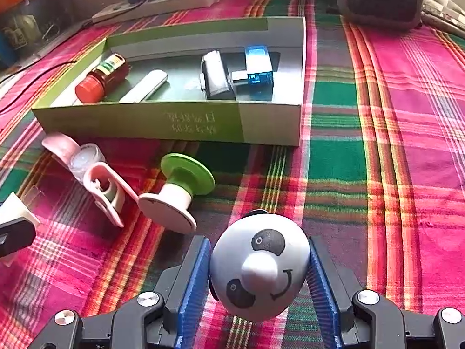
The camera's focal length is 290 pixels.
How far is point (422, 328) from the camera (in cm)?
6.3
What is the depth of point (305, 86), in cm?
23.4
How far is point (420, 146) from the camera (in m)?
0.18
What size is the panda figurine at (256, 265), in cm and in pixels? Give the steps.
True size: about 3.8 cm
Opposite edges: (213, 248), (303, 284)
Size in the image = sqrt((303 - 213)^2 + (284 - 248)^2) = 97 px
